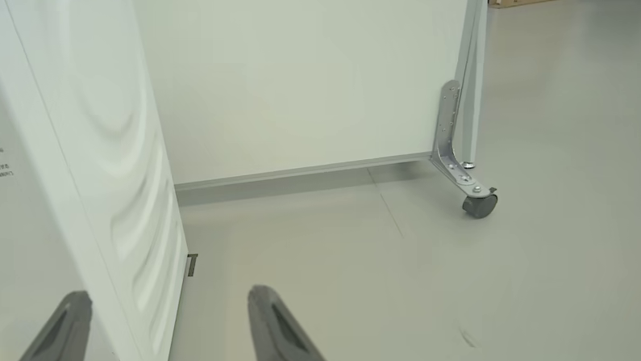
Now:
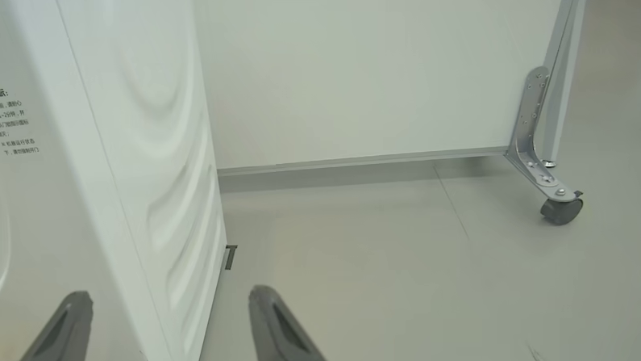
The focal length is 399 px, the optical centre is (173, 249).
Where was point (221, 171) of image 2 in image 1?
[178, 186]
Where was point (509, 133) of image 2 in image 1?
[431, 140]
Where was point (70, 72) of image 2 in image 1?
[38, 106]
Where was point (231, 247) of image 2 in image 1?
[192, 255]
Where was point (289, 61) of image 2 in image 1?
[235, 83]
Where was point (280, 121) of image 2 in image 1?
[230, 137]
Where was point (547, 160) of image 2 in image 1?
[466, 162]
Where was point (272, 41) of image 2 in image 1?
[217, 65]
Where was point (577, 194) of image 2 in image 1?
[492, 190]
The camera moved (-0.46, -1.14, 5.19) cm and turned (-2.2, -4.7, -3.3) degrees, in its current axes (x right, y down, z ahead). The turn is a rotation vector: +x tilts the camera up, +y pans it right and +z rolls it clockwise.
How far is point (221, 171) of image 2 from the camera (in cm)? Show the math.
In image 1: (178, 186)
Lens distortion: small
With the camera's turn undone = (178, 186) rotated by (2.2, 4.7, 3.3) degrees = (215, 171)
Shift in x = 215 - 221 = -6 px, too small to triangulate
Depth by eye ~ 99.5 cm
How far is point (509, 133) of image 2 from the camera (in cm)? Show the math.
In image 1: (431, 140)
Lens distortion: too large to triangulate
Depth by eye ~ 81.1 cm
